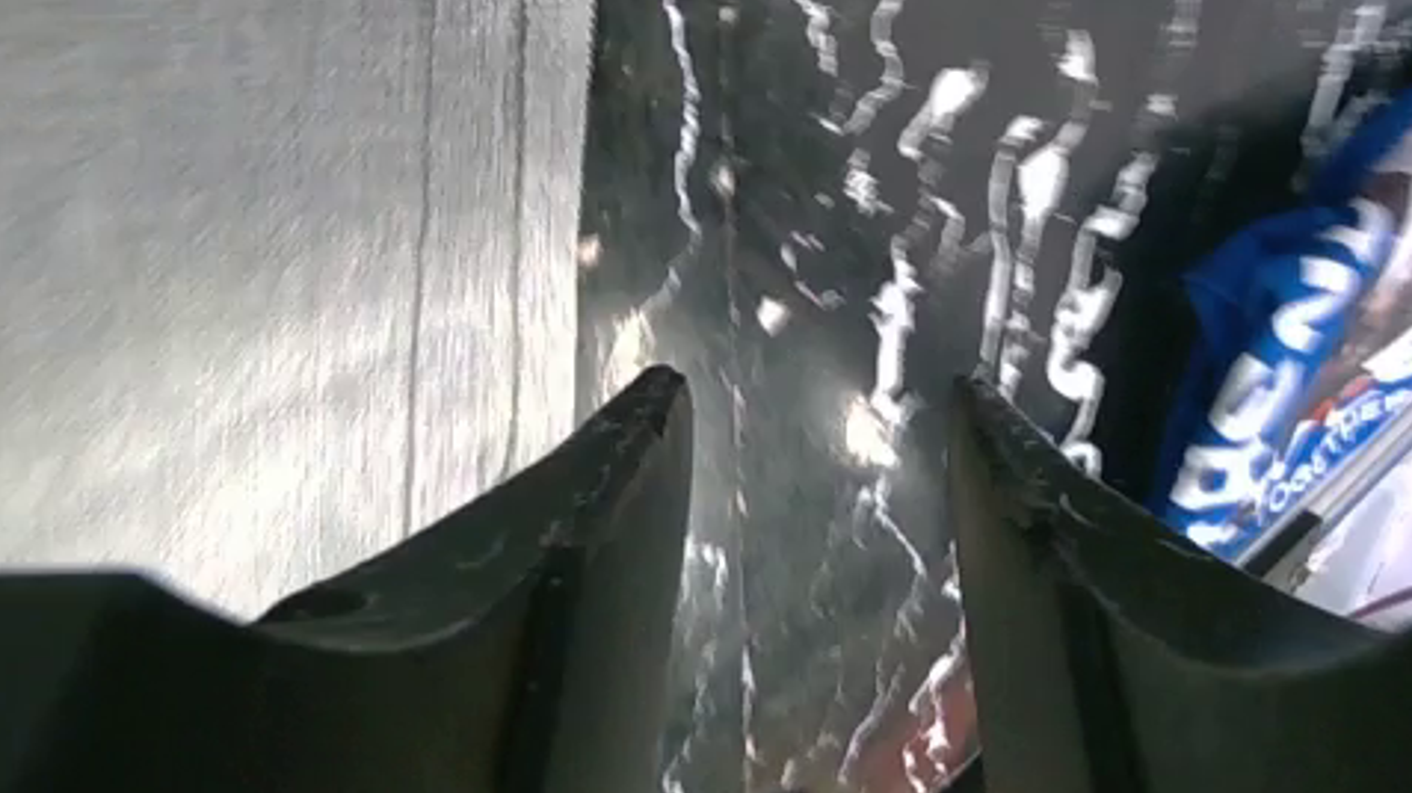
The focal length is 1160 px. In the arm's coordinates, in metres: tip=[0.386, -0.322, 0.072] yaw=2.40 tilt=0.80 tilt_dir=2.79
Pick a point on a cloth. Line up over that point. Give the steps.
Cloth: at (217, 25)
Spot straight below the gripper: (602, 232)
Offset right in the picture: about -0.045 m
Offset up in the picture: about 0.048 m
Picture right, in the arm's axes = (cos(yaw), sin(yaw)) = (cos(2.40), sin(2.40)) = (-0.737, 0.675)
Picture up, in the arm's axes = (-sin(yaw), cos(yaw)) = (-0.675, -0.737)
Move = offset right * picture right + offset up * picture up = -0.045 * (-0.737, 0.675) + 0.048 * (-0.675, -0.737) = (0.001, -0.066) m
Target = tip + move = (0.386, -0.322) + (0.001, -0.066) = (0.387, -0.388) m
Length of the move = sqrt(0.001^2 + (-0.066)^2) = 0.066 m
Lined up to begin with (within 0.02 m)? 0.066 >= 0.02, so no
